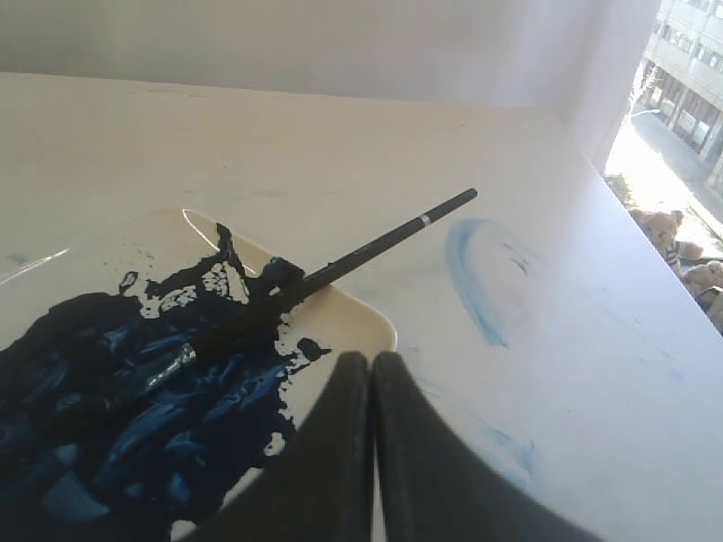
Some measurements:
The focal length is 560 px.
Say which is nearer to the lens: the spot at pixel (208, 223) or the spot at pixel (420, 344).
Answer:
spot at pixel (420, 344)
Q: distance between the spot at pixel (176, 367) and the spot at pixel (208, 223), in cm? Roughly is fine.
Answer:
13
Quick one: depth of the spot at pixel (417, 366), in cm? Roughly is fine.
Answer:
34
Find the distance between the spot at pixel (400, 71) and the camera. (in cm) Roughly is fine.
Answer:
74
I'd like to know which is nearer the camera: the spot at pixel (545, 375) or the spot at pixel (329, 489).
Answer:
spot at pixel (329, 489)
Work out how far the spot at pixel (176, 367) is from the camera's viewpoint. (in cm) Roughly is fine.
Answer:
31
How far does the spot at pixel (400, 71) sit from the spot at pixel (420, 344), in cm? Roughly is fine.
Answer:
49
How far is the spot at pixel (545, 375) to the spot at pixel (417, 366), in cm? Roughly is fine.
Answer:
8
